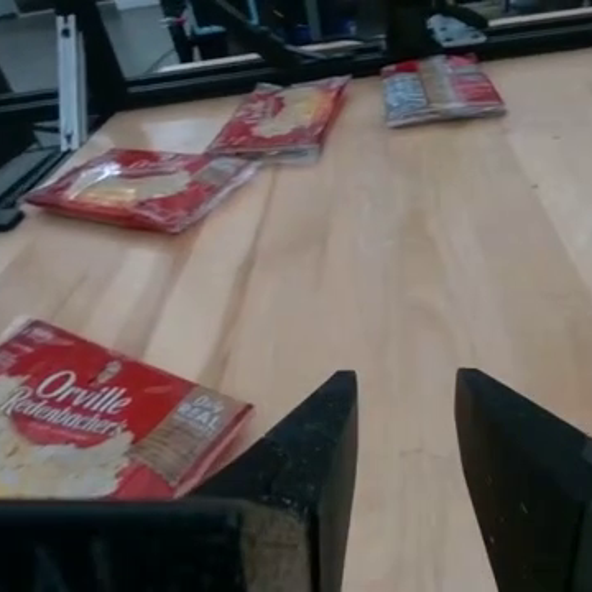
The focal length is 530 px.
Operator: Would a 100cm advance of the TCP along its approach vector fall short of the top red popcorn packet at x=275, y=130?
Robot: nope
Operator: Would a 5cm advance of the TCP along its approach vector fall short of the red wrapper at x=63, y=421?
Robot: yep
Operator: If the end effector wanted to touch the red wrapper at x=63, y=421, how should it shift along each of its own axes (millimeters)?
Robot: It's 137mm left, 75mm down and 101mm forward.
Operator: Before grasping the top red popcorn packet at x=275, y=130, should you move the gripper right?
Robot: nope
